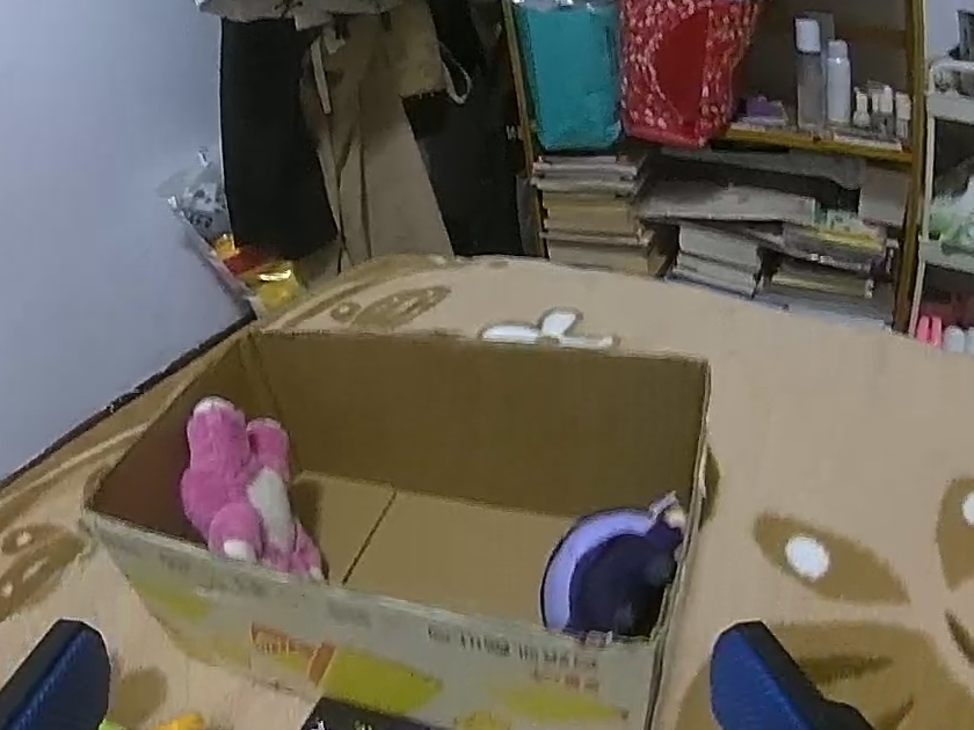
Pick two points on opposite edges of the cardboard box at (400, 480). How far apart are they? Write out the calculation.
Actual size ≈ 17.1 cm
Endpoints: (351, 701), (433, 337)
Size in the image = √((433 − 351)² + (701 − 337)²) = 373 px
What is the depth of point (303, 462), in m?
0.438
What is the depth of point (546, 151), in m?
1.178
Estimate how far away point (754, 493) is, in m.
0.371
